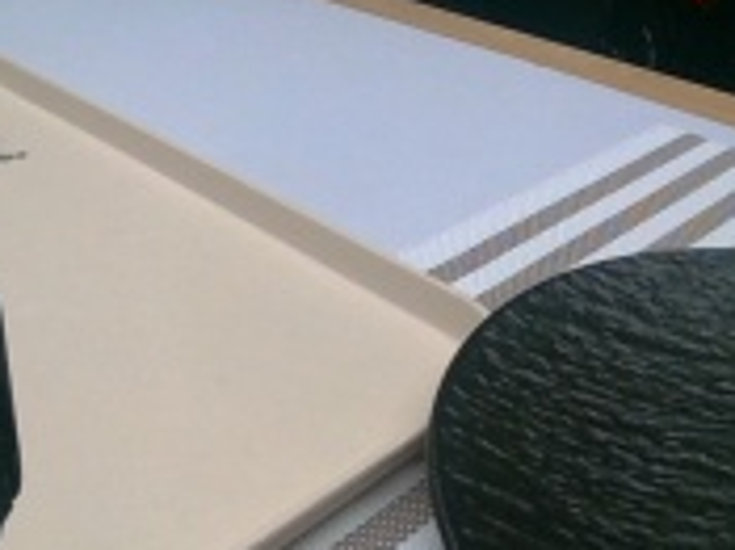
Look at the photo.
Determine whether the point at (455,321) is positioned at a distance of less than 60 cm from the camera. Yes
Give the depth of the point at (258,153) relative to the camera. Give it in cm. About 41.6 cm
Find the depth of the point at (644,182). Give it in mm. About 400 mm
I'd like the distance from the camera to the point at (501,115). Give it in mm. About 463 mm
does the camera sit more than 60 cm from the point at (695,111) No
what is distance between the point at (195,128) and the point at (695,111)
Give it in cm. About 26.7 cm
